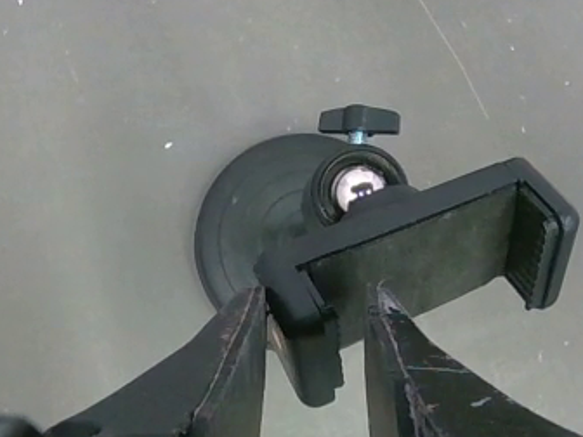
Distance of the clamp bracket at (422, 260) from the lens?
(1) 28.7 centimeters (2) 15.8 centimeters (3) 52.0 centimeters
2

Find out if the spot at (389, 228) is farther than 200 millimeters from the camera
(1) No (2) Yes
1

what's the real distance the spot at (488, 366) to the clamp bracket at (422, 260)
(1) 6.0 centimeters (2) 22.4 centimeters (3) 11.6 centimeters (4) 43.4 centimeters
2

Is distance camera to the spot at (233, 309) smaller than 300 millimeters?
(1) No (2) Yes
2

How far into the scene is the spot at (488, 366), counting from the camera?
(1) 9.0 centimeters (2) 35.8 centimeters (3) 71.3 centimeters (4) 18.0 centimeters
2

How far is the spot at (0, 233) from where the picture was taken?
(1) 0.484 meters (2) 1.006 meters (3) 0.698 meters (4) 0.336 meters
4

